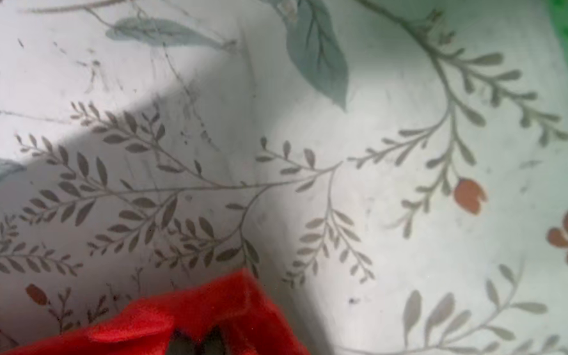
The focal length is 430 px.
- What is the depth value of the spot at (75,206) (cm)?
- 14.9 cm.
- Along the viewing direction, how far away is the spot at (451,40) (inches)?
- It's 5.1 in away.
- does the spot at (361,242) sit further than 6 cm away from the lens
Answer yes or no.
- yes
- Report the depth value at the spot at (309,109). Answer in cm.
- Its depth is about 13.6 cm.
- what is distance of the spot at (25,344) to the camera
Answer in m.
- That's 0.168 m.
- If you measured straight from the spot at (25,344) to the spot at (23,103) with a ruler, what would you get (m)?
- Around 0.092 m.
